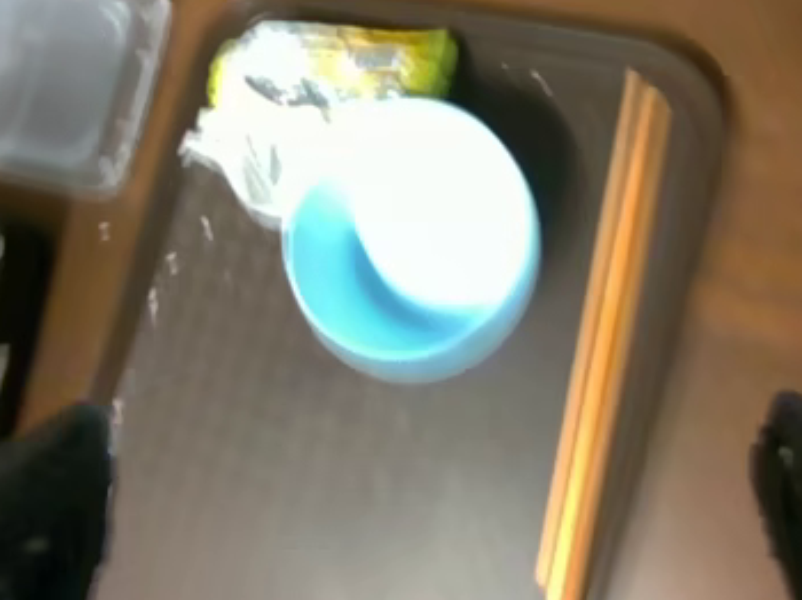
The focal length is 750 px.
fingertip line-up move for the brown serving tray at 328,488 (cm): left by 5 / down by 22
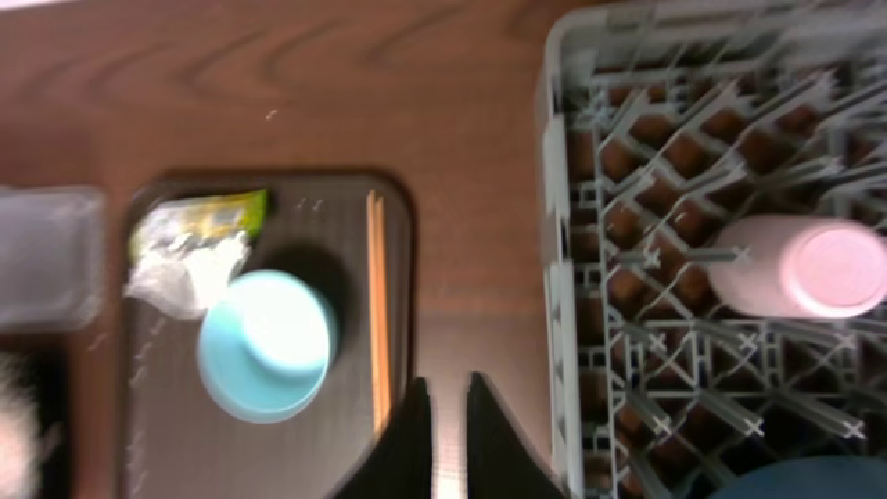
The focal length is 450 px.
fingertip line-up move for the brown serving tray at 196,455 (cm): left by 24 / down by 29
